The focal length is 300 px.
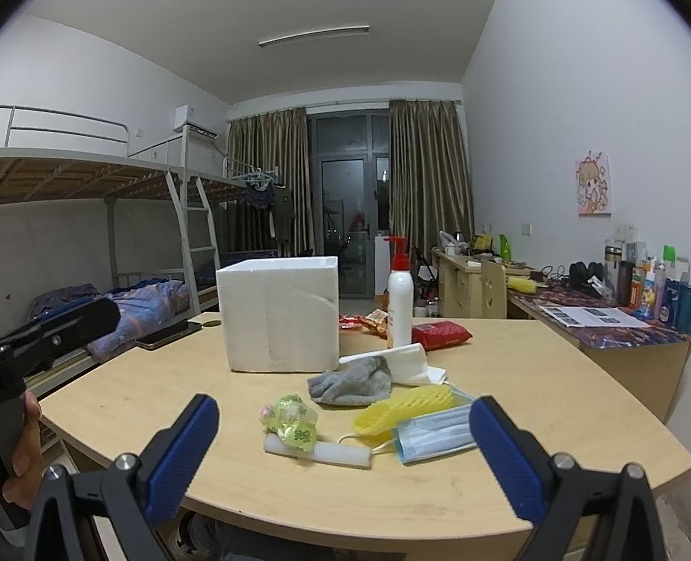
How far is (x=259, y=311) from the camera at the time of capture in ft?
1.37

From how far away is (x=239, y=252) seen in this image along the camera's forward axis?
383.0 centimetres

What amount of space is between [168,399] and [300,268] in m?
0.26

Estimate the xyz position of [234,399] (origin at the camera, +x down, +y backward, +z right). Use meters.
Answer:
(0.154, -0.357, -0.148)

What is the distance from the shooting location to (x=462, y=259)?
228.5 cm

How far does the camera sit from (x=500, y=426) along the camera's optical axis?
3.13 inches

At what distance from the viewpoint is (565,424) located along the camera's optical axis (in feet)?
0.84

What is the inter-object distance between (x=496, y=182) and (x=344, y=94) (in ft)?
7.94

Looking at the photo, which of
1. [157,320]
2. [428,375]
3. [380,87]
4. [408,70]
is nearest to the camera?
[428,375]

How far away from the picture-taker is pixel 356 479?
0.22 m

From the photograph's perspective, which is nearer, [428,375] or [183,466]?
[183,466]

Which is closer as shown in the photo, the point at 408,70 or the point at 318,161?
the point at 408,70

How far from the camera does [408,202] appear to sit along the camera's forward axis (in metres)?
3.65

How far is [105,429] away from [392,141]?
13.147 ft

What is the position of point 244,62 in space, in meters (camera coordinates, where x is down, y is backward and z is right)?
(-2.654, -2.765, -1.178)

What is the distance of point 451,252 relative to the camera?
8.783 ft

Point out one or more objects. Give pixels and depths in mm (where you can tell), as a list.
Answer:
- yellow foam net (407,408)
- blue face mask (434,440): 244 mm
- wooden table (563,417): 269 mm
- white foam strip (338,455): 244 mm
- open white foam box (278,314): 418 mm
- green-pink crumpled wrapper (291,420): 251 mm

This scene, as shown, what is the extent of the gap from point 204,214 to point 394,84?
3.08m
